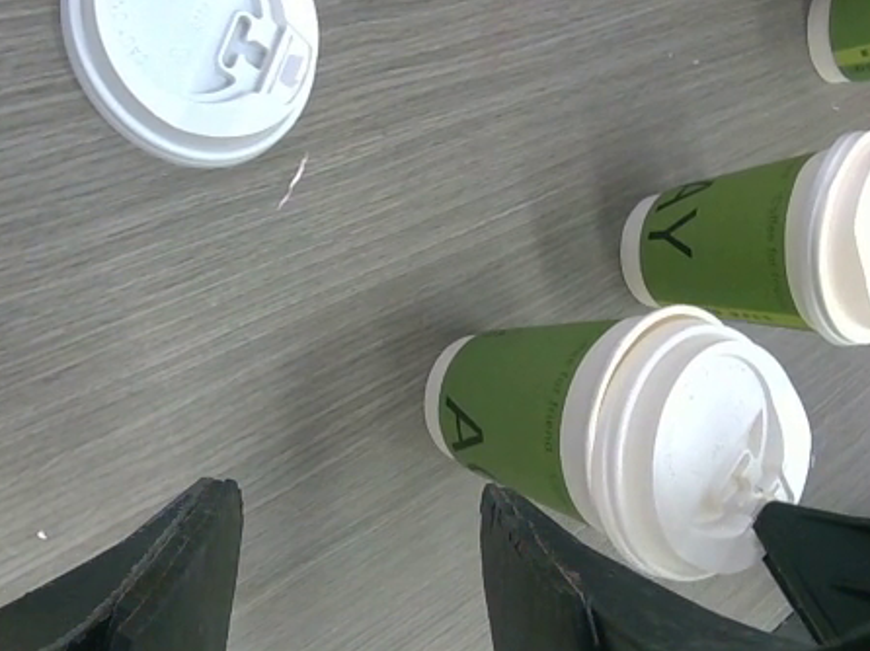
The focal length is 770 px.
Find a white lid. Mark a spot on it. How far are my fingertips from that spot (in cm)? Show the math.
Where the fingertips would meet: pixel (357, 495), depth ~ 14.9 cm
White lid: pixel (192, 36), depth ~ 25.5 cm
Ahead = object depth - fingertip depth = 25.5 - 14.9 = 10.6 cm
Right of the fingertips ~ -5.8 cm
Down from the fingertips ~ -14.1 cm
Total distance = sqrt(ahead**2 + right**2 + down**2) = sqrt(10.6**2 + (-5.8)**2 + (-14.1)**2) = 18.6 cm
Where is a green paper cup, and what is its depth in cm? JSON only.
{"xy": [822, 242], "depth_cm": 29.8}
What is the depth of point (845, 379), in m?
0.533
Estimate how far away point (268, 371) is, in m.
0.301
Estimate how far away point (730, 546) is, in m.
0.251
